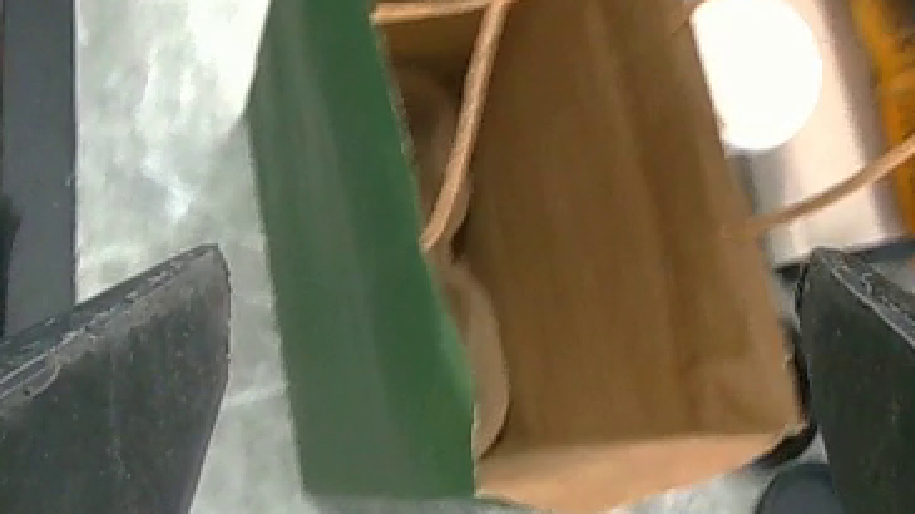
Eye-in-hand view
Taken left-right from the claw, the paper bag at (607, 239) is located 0.027 metres to the right.
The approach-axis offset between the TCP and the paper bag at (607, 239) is 0.148 metres.
